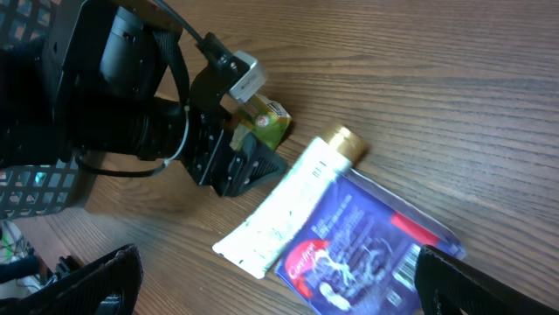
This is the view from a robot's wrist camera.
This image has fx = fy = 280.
[request] If the photo is rotated 180 degrees, on which side of the green packet at (263, 116) does the barcode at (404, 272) appear, left or right?
[reply] Left
[request] When the green packet at (263, 116) is spotted after the barcode during a straight side-to-side glance across the photo, toward which side, left or right, is the glance moving?
[reply] Left
